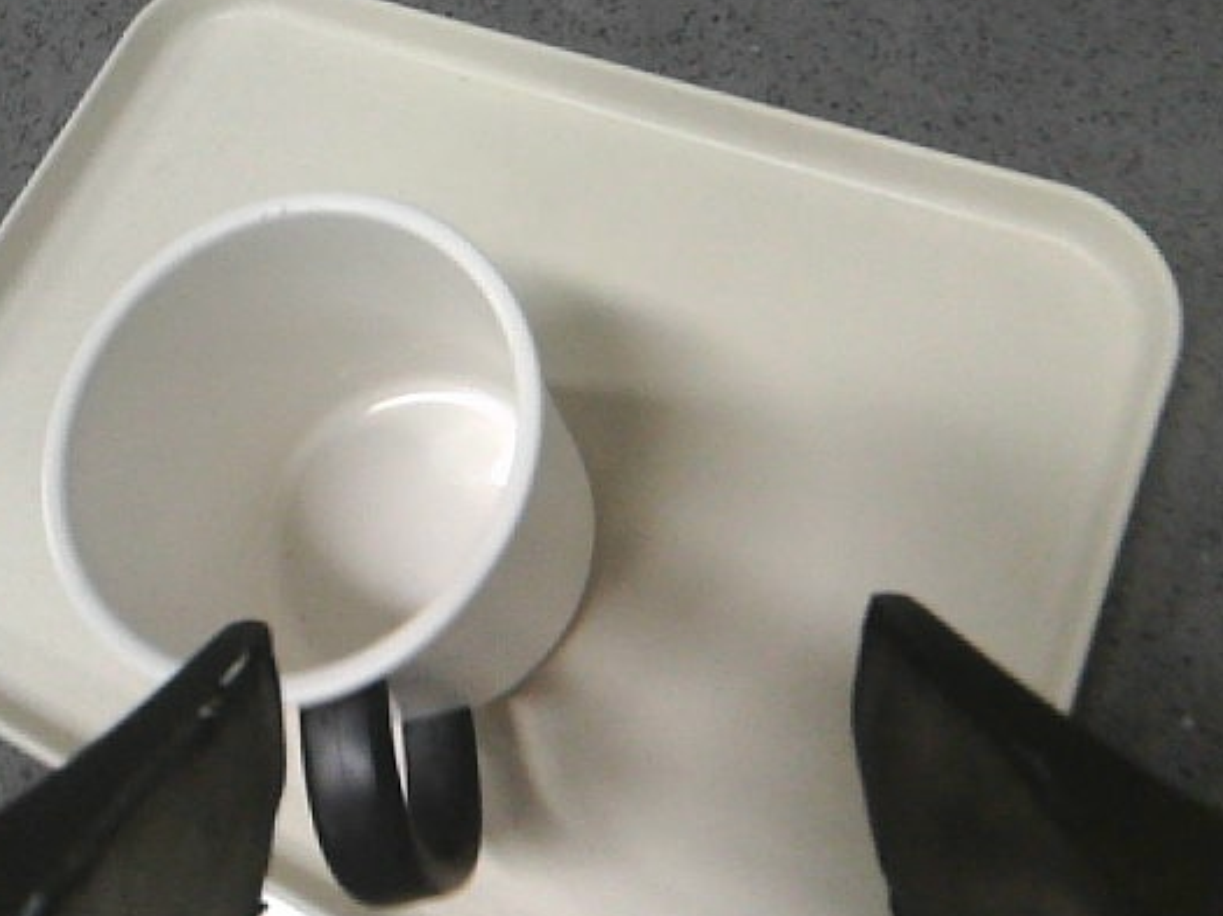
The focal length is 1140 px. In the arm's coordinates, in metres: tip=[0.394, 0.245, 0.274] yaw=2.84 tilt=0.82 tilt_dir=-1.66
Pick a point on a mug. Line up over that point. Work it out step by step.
Mug: pixel (287, 432)
Going straight down, the gripper lands at: (740, 813)
Offset right in the picture ≈ -0.104 m
Offset up in the picture ≈ 0.090 m
Picture right, in the arm's axes = (cos(yaw), sin(yaw)) = (cos(2.84), sin(2.84)) = (-0.955, 0.297)
Picture up, in the arm's axes = (-sin(yaw), cos(yaw)) = (-0.297, -0.955)
Move = offset right * picture right + offset up * picture up = -0.104 * (-0.955, 0.297) + 0.090 * (-0.297, -0.955) = (0.073, -0.117) m
New position = tip + move = (0.394, 0.245) + (0.073, -0.117) = (0.467, 0.128) m
Length of the move = sqrt(0.073^2 + (-0.117)^2) = 0.138 m
Lined up already (within 0.02 m)? 0.138 >= 0.02, so no
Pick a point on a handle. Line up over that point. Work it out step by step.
Handle: pixel (392, 805)
Going straight down, the gripper lands at: (740, 813)
Offset right in the picture ≈ -0.049 m
Offset up in the picture ≈ -0.003 m
Picture right, in the arm's axes = (cos(yaw), sin(yaw)) = (cos(2.84), sin(2.84)) = (-0.955, 0.297)
Picture up, in the arm's axes = (-sin(yaw), cos(yaw)) = (-0.297, -0.955)
Move = offset right * picture right + offset up * picture up = -0.049 * (-0.955, 0.297) + (-0.003) * (-0.297, -0.955) = (0.048, -0.012) m
New position = tip + move = (0.394, 0.245) + (0.048, -0.012) = (0.442, 0.233) m
Length of the move = sqrt(0.048^2 + (-0.012)^2) = 0.049 m
Lined up already (within 0.02 m)? 0.049 >= 0.02, so no
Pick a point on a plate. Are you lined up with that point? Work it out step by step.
Plate: pixel (821, 388)
Going straight down, the gripper lands at: (740, 813)
Offset right in the picture ≈ 0.028 m
Offset up in the picture ≈ 0.096 m
Picture right, in the arm's axes = (cos(yaw), sin(yaw)) = (cos(2.84), sin(2.84)) = (-0.955, 0.297)
Picture up, in the arm's axes = (-sin(yaw), cos(yaw)) = (-0.297, -0.955)
Move = offset right * picture right + offset up * picture up = 0.028 * (-0.955, 0.297) + 0.096 * (-0.297, -0.955) = (-0.055, -0.083) m
New position = tip + move = (0.394, 0.245) + (-0.055, -0.083) = (0.339, 0.162) m
Length of the move = sqrt((-0.055)^2 + (-0.083)^2) = 0.100 m
Lined up (within 0.02 m)? 0.100 >= 0.02, so no
